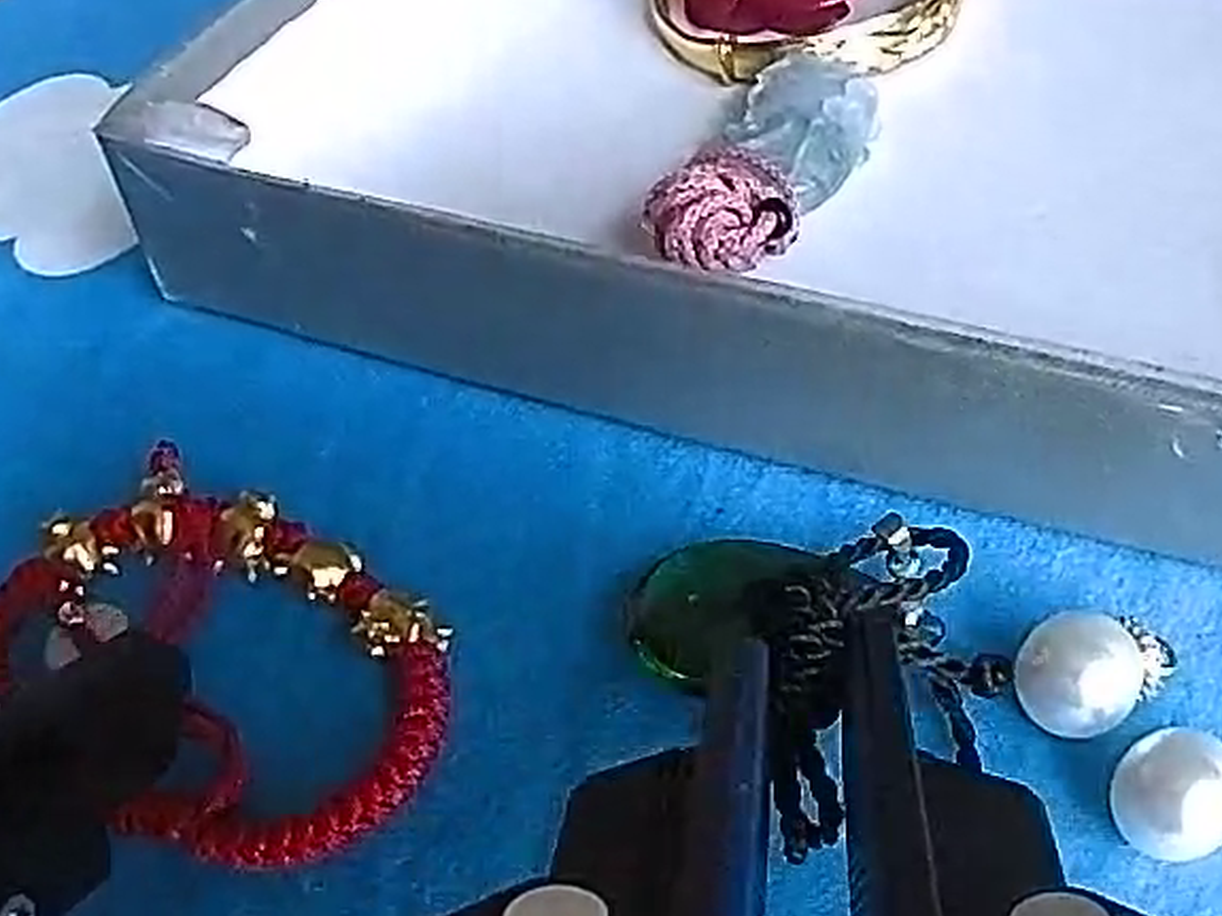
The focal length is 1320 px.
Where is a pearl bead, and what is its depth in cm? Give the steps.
Position in the image: (1091, 666)
Edges: (1032, 722), (1131, 622)
Span in the image = sqrt((1131 - 1032)^2 + (722 - 622)^2) = 141 px
Real span: about 1.5 cm
Depth = focal length * real span / span in the image = 1320 * 1.5 / 141 = 14.0 cm
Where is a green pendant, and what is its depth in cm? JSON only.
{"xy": [689, 598], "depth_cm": 15.0}
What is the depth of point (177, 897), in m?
0.124
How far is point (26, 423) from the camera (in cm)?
17.7
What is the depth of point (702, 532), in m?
0.161
